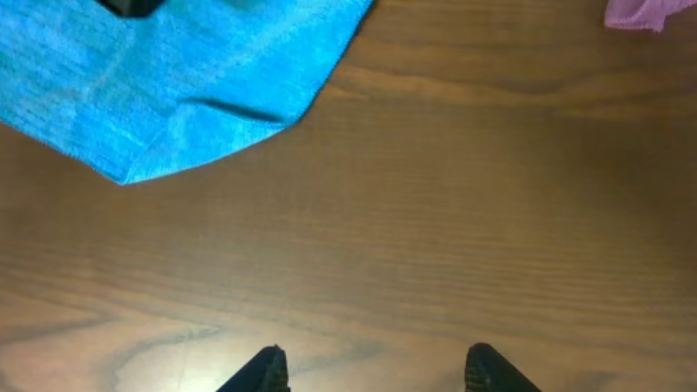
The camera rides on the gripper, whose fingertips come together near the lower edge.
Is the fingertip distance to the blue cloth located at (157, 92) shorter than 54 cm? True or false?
true

